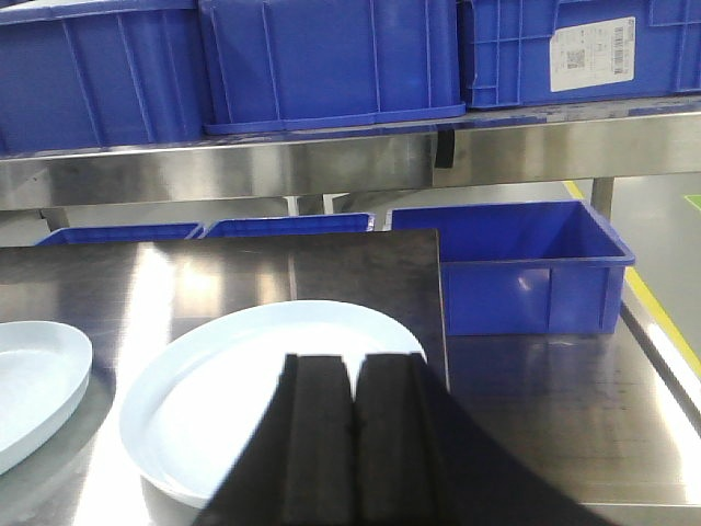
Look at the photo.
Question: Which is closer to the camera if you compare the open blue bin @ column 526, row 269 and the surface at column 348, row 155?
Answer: Comparing the open blue bin @ column 526, row 269 and the surface at column 348, row 155, the smaller distance from the camera belongs to the surface at column 348, row 155.

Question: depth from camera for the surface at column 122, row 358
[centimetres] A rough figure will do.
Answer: Seen from the camera, the surface at column 122, row 358 lies at a depth of 39 centimetres.

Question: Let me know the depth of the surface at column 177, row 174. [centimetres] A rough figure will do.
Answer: The z-distance from the camera to the surface at column 177, row 174 is 57 centimetres.

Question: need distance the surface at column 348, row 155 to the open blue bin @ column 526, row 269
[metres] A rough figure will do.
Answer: The distance from the surface at column 348, row 155 to the open blue bin @ column 526, row 269 is 0.67 metres.

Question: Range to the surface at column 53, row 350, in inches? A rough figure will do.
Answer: The range from the camera to the surface at column 53, row 350 is 16 inches.

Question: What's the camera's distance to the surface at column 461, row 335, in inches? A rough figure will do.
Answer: The distance between the lens and the surface at column 461, row 335 is 47 inches.

